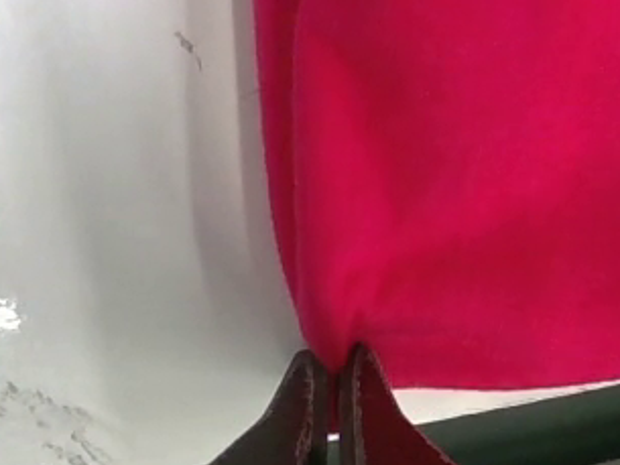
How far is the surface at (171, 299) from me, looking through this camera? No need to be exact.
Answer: 14 cm.
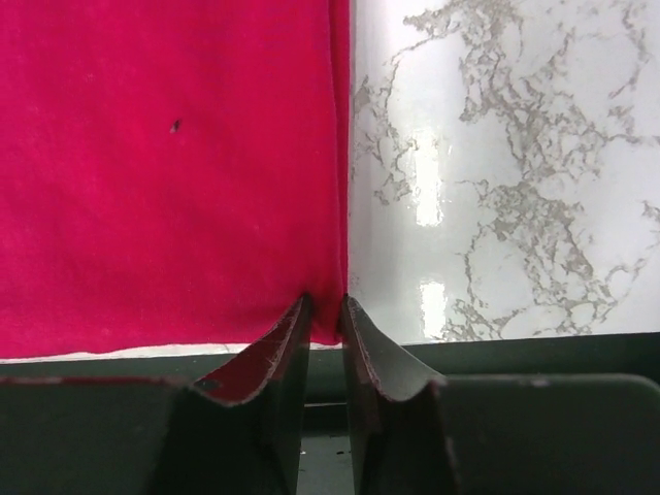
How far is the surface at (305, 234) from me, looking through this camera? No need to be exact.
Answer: 14 cm.
